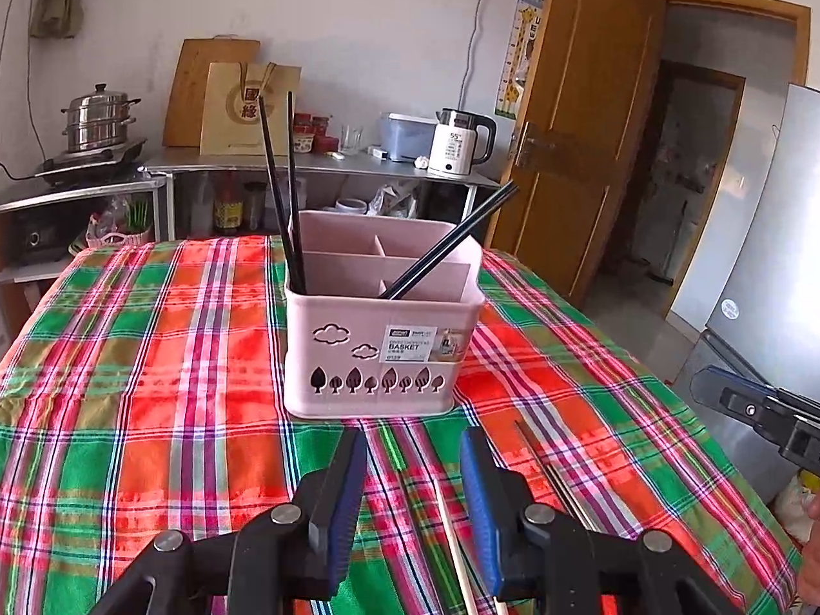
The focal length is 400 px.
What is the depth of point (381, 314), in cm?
27.4
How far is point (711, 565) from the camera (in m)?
0.225
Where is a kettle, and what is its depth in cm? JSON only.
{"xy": [454, 142], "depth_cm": 119.7}
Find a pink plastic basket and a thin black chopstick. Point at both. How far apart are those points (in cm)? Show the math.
Pink plastic basket: at (361, 354), depth ≈ 29.1 cm
Thin black chopstick: at (494, 203), depth ≈ 23.9 cm
Difference across the image ≈ 13.2 cm
Depth difference = 29.1 - 23.9 = 5.2 cm
Distance = sqrt(difference across the image^2 + depth difference^2) = sqrt(13.2^2 + 5.2^2) = 14.2 cm
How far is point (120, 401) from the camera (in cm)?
26.0
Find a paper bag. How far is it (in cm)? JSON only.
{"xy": [233, 130], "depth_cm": 106.3}
